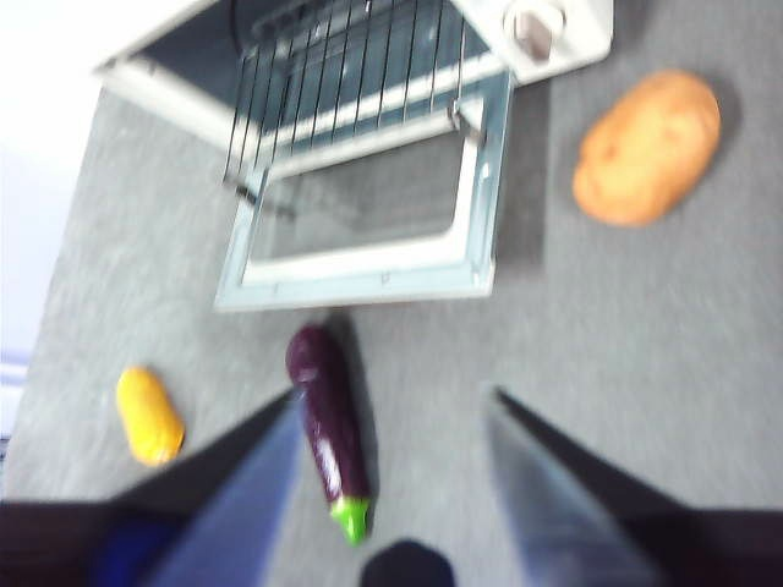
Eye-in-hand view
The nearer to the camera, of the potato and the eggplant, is the potato.
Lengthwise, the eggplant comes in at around 17.0cm.
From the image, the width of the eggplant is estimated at 4.0cm.
